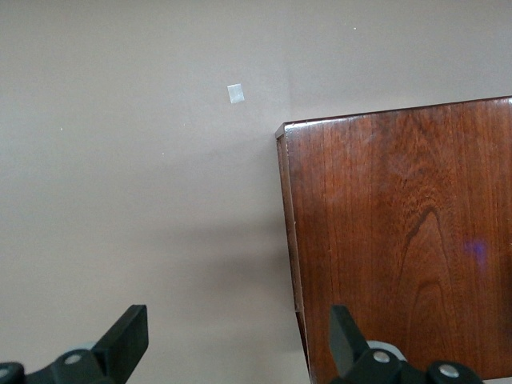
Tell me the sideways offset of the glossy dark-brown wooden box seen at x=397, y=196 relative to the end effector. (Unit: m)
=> 0.167 m right
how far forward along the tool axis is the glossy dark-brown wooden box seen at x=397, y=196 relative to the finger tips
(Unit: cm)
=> 19.1 cm
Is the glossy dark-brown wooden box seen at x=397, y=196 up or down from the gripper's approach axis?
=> up
